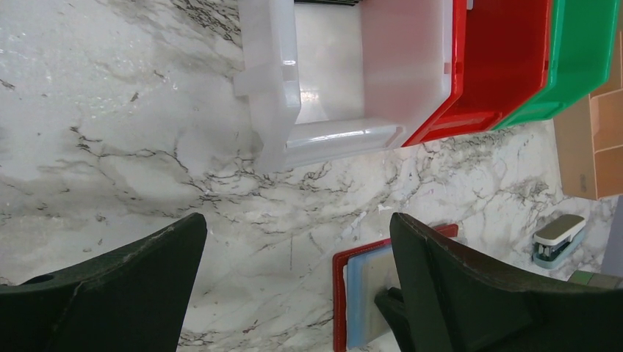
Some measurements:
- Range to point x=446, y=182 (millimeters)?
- 343 millimeters
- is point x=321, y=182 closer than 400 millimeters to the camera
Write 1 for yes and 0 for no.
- 1
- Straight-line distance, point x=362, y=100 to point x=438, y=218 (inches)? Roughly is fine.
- 7 inches
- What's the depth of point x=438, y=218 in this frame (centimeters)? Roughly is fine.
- 35 centimeters
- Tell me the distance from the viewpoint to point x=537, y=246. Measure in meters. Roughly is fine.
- 0.48 meters
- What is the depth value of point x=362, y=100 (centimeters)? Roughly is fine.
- 26 centimeters
